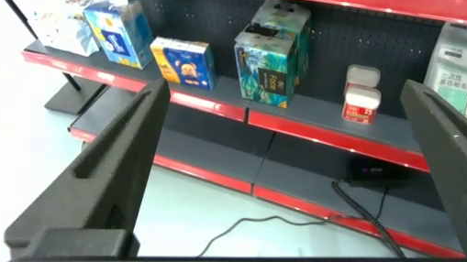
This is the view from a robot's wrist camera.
Input: Can you estimate how wide the teal box at pixel 121,29 actually is? Roughly is fine. Say it as you would aloud.
Output: sixteen centimetres
Input: Tell me the distance between the camera and the teal carton at pixel 282,16. Roughly is fine. Say it as you would aloud.
Output: seventy-six centimetres
Input: Find the depth of the teal box at pixel 121,29. Roughly is fine. Say it as you would aloud.
Output: eighty-one centimetres
